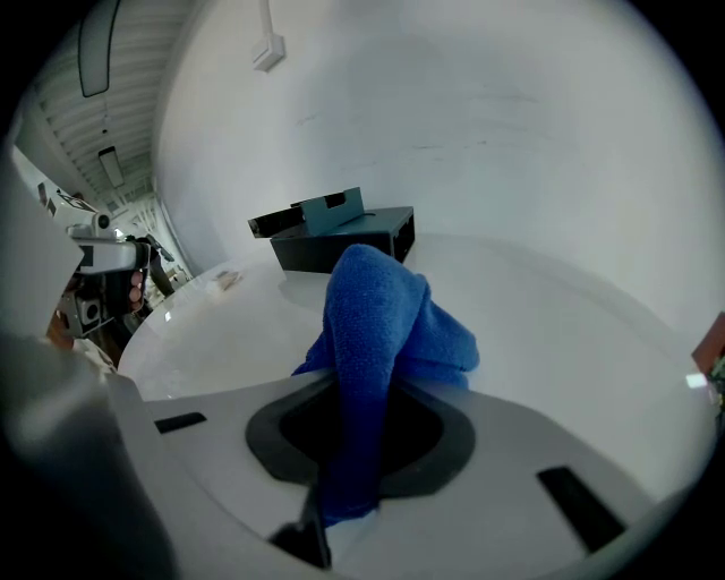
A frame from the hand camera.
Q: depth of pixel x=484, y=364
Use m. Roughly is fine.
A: About 0.11 m
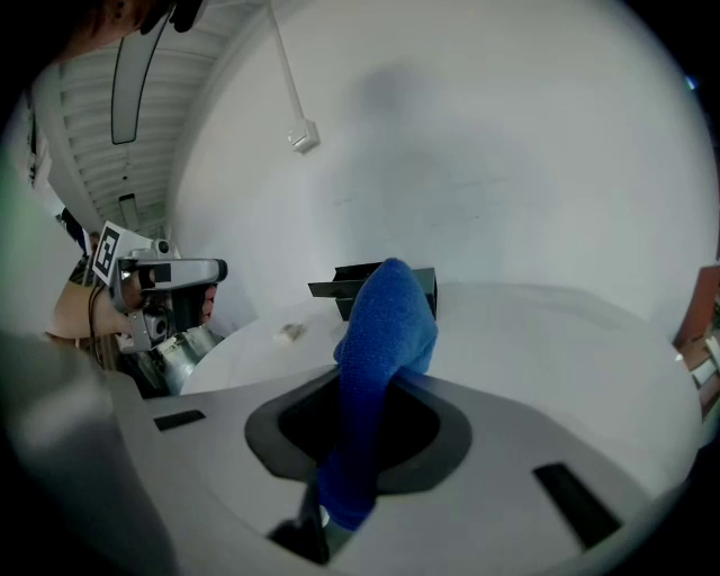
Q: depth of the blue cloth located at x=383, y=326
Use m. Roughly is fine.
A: About 0.09 m
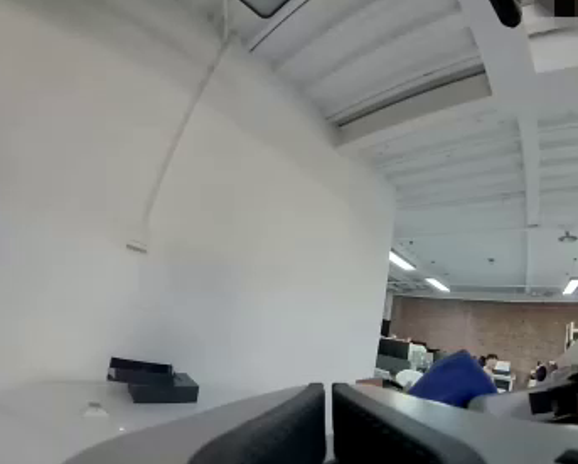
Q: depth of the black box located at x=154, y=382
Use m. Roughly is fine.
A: About 0.77 m
